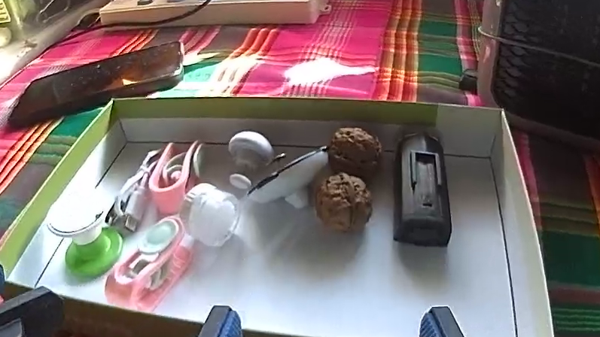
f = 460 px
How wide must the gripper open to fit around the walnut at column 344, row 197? Around 2.7 cm across.
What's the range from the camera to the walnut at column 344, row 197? I'd say 21.6 cm.
